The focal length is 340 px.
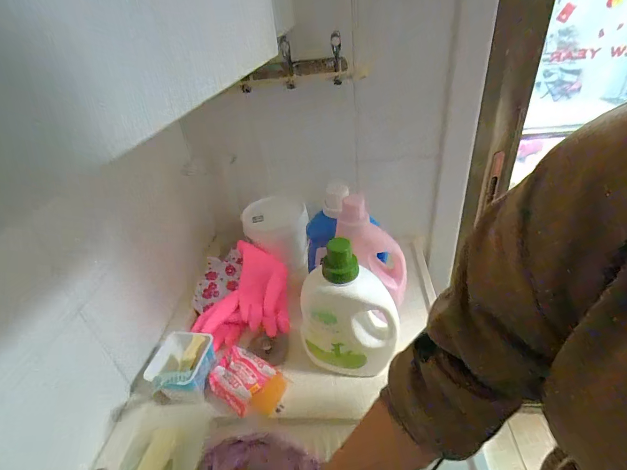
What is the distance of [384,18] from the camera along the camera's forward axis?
2.249 ft

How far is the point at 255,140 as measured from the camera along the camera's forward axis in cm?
82.7

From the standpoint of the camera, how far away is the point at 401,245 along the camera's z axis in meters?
0.976

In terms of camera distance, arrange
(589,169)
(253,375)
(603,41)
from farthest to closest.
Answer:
1. (603,41)
2. (253,375)
3. (589,169)

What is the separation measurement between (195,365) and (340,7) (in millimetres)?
732

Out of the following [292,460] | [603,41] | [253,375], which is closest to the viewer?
[292,460]

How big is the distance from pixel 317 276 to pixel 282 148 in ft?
1.406

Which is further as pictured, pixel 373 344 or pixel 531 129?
pixel 531 129

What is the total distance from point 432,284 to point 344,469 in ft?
2.176

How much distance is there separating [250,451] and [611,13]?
1.090 meters

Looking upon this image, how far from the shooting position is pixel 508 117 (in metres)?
0.774

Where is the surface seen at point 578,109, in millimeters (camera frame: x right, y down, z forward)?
(629, -299, 809)

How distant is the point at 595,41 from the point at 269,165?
0.776 meters

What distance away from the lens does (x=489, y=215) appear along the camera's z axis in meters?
0.321

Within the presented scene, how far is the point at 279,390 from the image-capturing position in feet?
1.997

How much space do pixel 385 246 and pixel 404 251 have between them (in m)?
0.361

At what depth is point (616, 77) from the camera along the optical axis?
75.9 cm

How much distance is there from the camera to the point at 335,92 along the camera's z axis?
2.479ft

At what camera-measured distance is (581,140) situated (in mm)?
239

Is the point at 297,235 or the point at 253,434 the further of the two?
the point at 297,235

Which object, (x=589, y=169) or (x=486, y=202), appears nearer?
(x=589, y=169)

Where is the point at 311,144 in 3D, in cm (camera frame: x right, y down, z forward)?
(-0.6, -23.7, 89.1)

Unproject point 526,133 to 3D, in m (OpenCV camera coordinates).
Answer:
(0.529, -0.253, 0.849)
